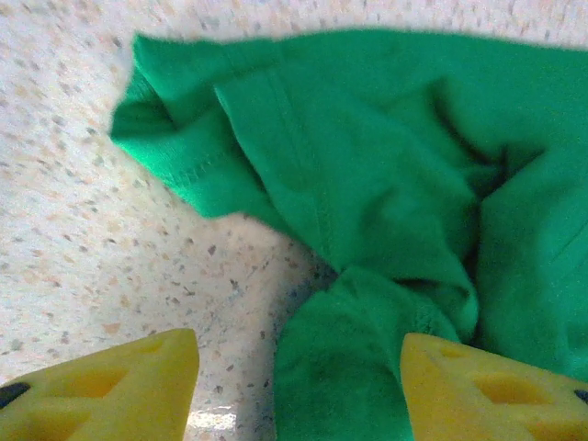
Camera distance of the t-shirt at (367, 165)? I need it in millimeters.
127mm
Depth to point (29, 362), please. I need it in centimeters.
11.6cm
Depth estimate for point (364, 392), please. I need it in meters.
0.118m
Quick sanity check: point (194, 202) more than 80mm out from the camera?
yep
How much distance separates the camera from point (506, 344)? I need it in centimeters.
12.0cm
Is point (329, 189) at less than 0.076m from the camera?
nope
